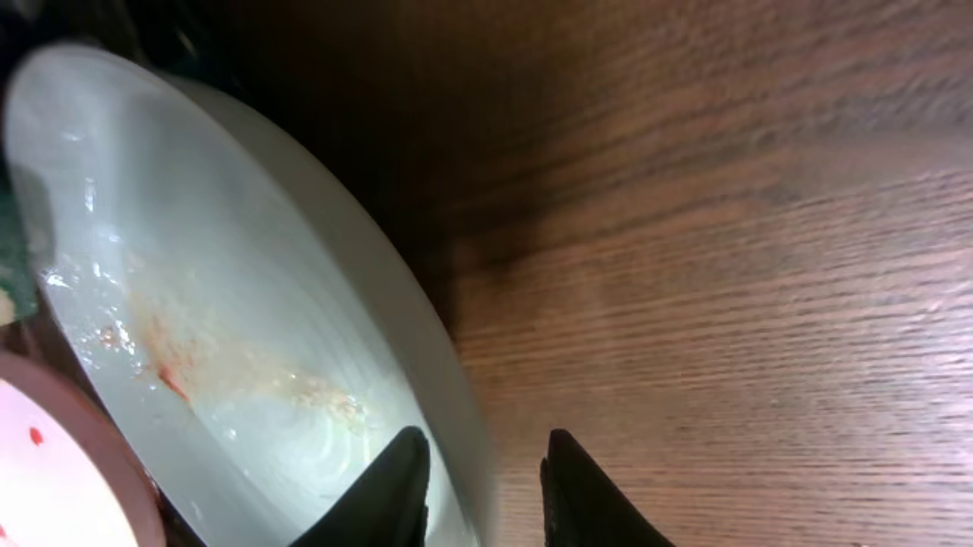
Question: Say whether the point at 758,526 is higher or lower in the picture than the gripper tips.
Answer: Lower.

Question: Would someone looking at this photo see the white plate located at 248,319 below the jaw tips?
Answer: No.

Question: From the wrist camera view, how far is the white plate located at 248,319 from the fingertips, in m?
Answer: About 0.085 m.

